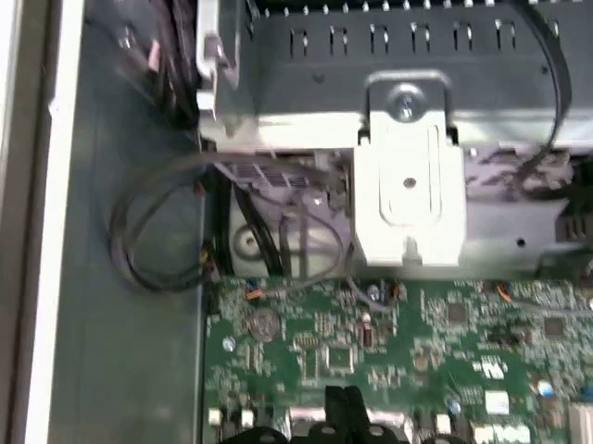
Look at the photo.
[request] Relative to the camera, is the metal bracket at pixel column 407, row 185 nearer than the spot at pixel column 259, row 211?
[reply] yes
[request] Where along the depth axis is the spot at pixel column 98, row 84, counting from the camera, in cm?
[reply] around 13.7 cm
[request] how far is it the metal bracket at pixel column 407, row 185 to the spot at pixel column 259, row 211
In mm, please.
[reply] around 128 mm
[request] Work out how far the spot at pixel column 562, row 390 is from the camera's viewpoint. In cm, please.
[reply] around 22.1 cm
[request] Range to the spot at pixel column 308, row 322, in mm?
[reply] around 237 mm
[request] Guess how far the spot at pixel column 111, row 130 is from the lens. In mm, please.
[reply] around 145 mm
